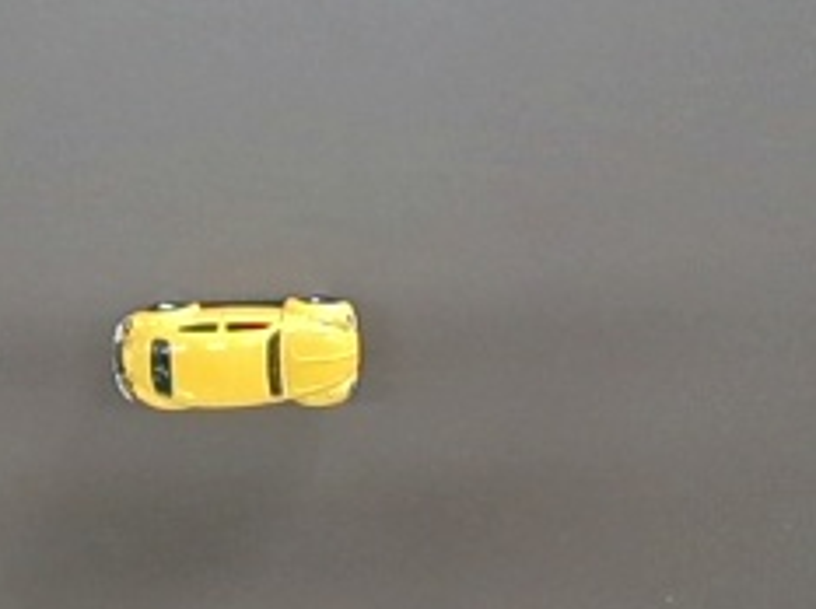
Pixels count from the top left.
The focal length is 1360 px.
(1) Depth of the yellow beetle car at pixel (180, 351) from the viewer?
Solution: Somewhere near 59.2 centimetres.
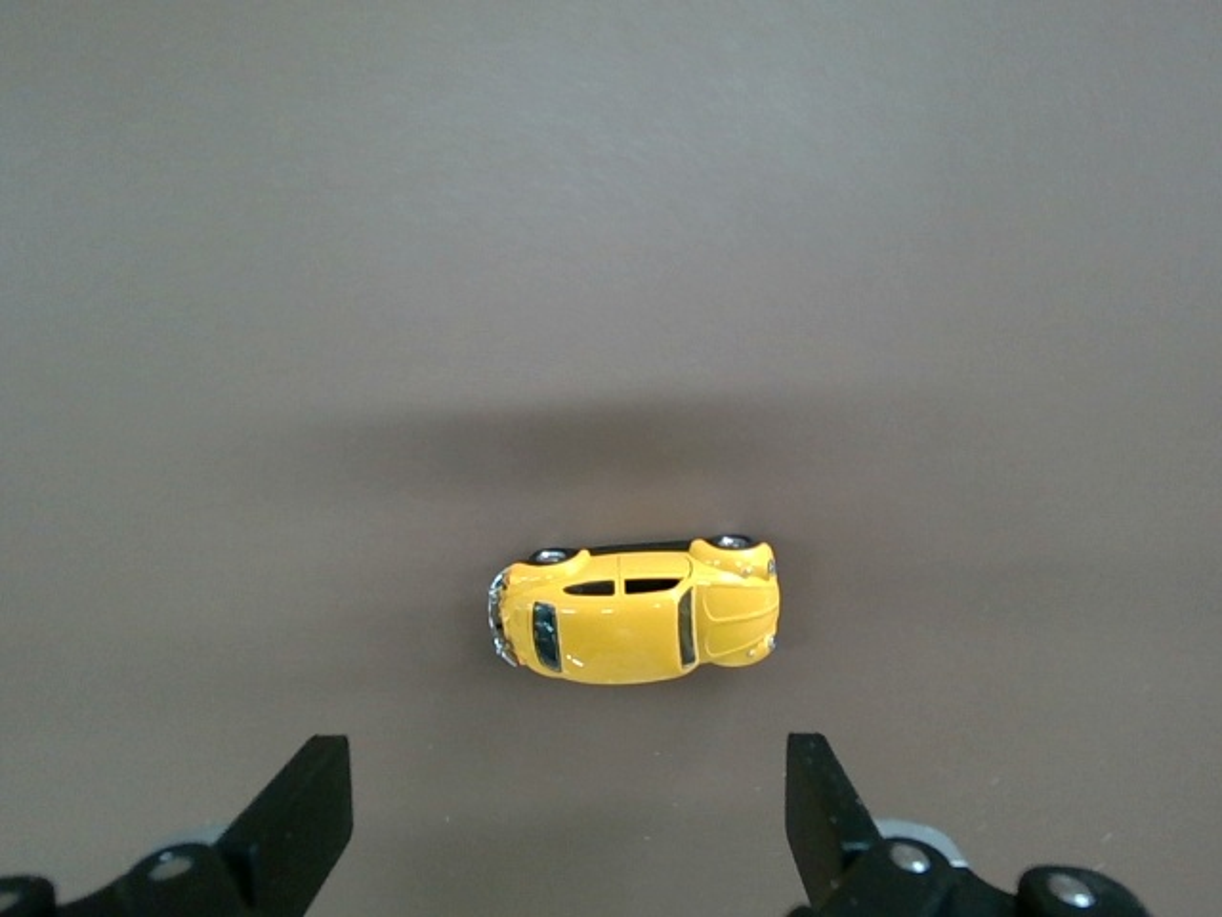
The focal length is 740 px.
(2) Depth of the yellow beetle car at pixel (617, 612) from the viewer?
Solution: Somewhere near 25.6 centimetres.
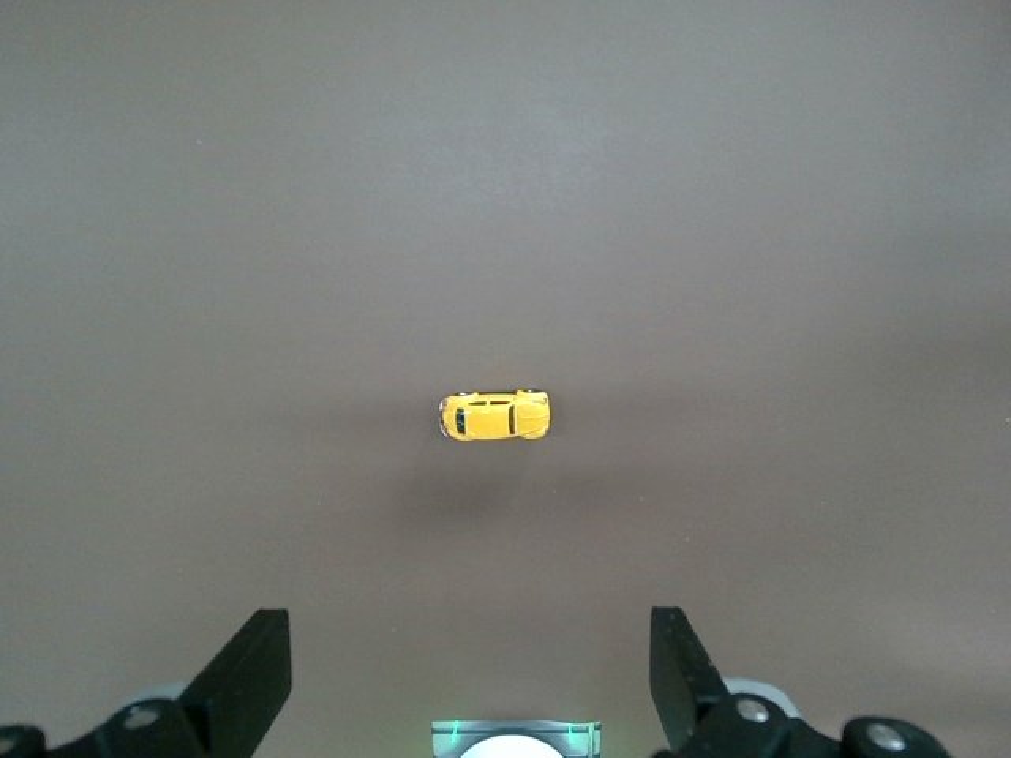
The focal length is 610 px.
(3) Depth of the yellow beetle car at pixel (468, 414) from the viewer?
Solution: Somewhere near 59.1 centimetres.
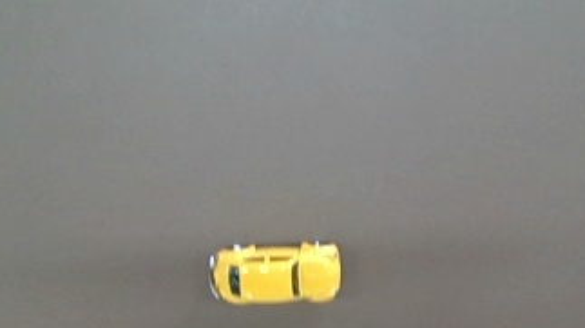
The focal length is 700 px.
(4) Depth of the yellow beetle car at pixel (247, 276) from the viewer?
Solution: Somewhere near 56.7 centimetres.
